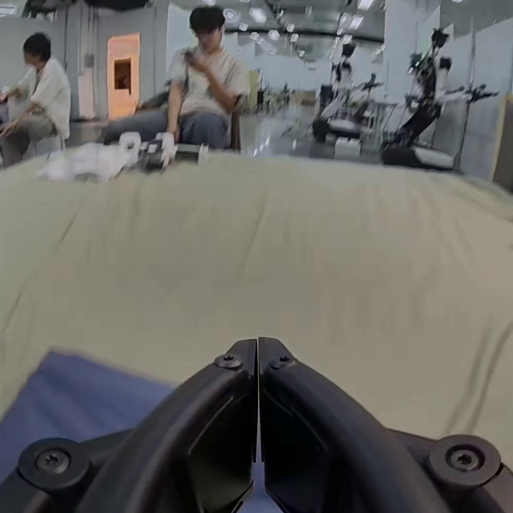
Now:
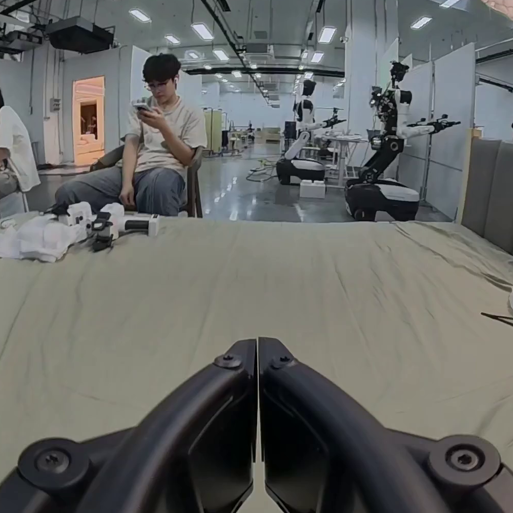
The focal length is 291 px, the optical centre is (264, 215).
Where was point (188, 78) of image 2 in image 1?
[225, 37]
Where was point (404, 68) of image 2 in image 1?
[445, 37]
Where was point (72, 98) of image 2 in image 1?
[107, 55]
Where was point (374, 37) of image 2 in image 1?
[415, 5]
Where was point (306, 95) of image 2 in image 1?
[345, 56]
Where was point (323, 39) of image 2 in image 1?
[363, 4]
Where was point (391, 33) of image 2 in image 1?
[433, 2]
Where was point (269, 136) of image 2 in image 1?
[305, 98]
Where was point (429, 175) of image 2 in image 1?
[464, 145]
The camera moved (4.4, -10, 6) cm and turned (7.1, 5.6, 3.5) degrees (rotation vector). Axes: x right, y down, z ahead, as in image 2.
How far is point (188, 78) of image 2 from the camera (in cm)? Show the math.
Match in image 1: (225, 37)
Lens distortion: too large to triangulate
Depth by eye ≈ 724.8 cm
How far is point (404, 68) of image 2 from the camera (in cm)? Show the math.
Match in image 1: (445, 37)
Lens distortion: too large to triangulate
Depth by eye ≈ 232.0 cm
